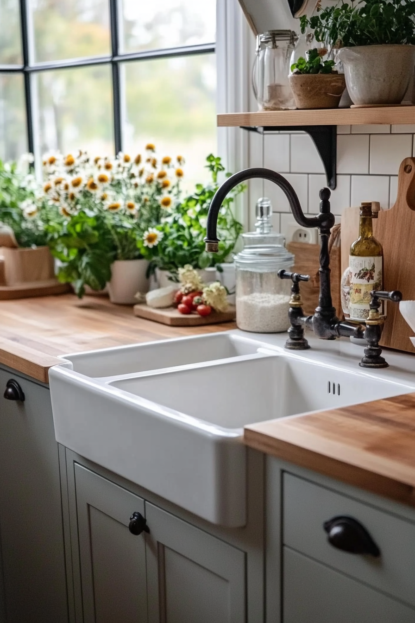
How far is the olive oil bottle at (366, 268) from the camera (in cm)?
174.4
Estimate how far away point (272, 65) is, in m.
1.913
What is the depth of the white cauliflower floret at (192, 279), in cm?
227.9
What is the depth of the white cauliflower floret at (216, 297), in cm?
219.5
